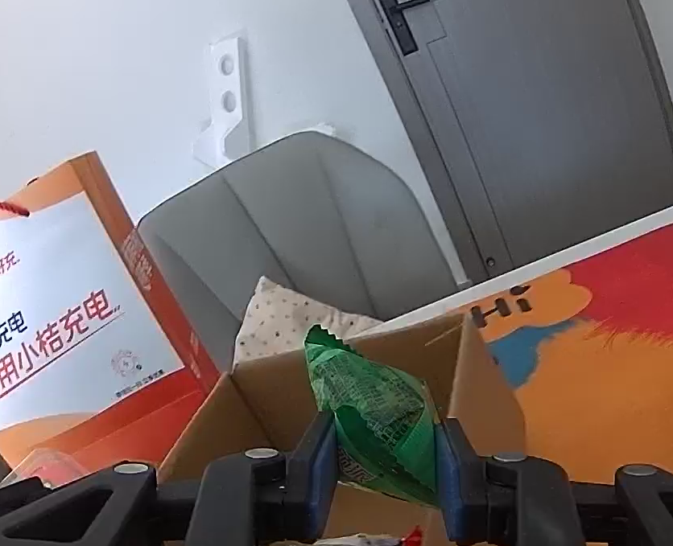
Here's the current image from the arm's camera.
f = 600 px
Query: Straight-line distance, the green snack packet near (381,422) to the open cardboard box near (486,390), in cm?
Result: Approximately 15.4 cm
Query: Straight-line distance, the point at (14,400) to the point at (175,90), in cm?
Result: Approximately 162.9 cm
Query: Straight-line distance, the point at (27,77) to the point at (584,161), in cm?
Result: Approximately 198.1 cm
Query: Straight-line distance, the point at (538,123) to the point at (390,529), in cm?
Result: Approximately 175.9 cm
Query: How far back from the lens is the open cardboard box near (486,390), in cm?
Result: Approximately 26.7 cm
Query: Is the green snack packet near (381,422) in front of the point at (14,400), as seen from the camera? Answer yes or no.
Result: Yes
